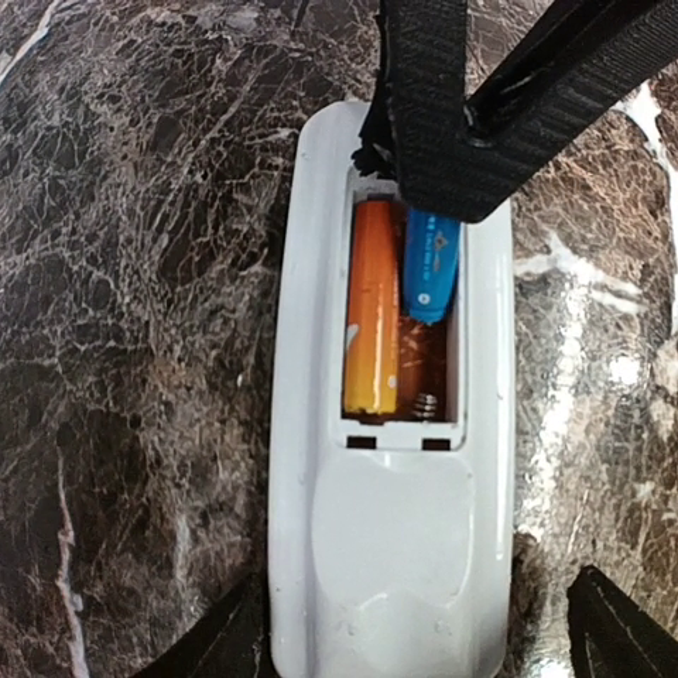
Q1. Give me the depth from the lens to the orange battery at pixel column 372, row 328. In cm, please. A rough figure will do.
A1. It's roughly 9 cm from the lens.

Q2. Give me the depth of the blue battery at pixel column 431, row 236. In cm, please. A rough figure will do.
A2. It's roughly 9 cm from the lens.

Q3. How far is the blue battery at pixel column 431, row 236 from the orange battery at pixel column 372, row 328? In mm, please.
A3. approx 20 mm

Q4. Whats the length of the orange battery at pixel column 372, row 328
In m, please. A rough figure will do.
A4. About 0.04 m, I think.

